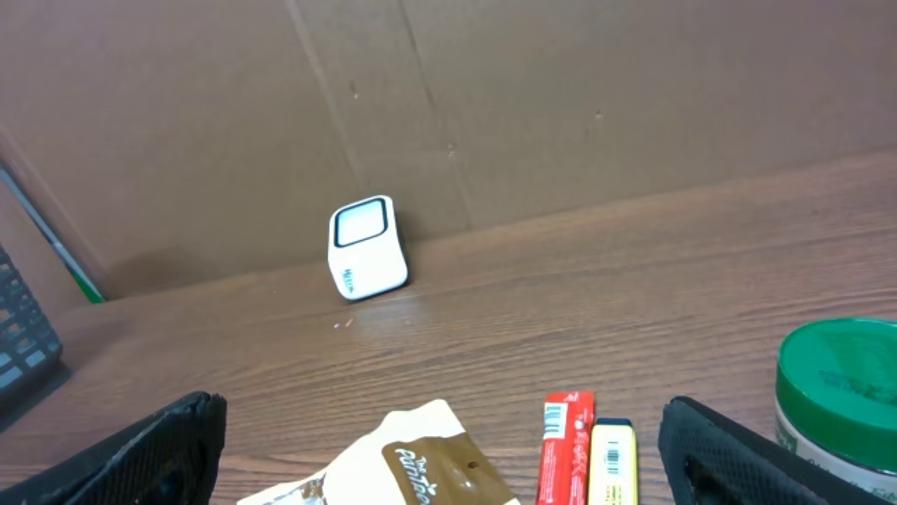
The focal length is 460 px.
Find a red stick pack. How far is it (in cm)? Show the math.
Location: (565, 446)
Opposite edges: (542, 446), (588, 450)
Apparent size = sqrt((588 - 542)**2 + (450 - 446)**2) = 46 px
Physical size ~ 2.8 cm
Distance = focal length * physical size / apparent size = 460 * 2.8 / 46 = 28.0 cm
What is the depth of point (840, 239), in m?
0.383
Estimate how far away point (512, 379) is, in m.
0.360
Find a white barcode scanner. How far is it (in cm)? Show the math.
Location: (366, 258)
Opposite edges: (328, 256), (398, 240)
Apparent size = sqrt((398 - 328)**2 + (256 - 240)**2) = 72 px
Physical size ~ 8.7 cm
Distance = focal length * physical size / apparent size = 460 * 8.7 / 72 = 55.6 cm
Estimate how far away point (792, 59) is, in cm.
46.9
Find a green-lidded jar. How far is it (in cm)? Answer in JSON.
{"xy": [836, 380], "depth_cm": 17.9}
